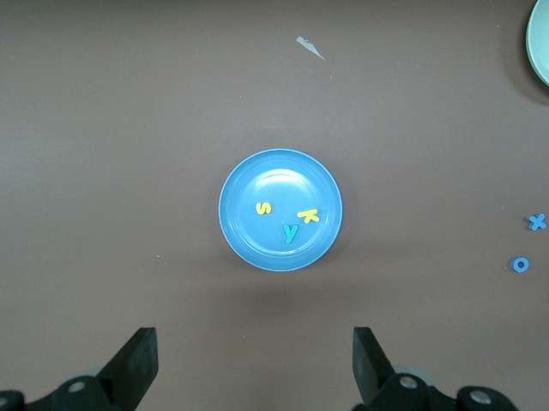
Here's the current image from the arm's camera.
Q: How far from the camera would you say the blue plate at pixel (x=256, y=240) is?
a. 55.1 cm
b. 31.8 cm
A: a
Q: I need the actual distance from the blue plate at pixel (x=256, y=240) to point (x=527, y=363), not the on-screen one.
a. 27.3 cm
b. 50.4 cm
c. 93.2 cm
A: b
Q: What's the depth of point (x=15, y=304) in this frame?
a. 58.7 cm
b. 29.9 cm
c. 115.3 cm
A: a
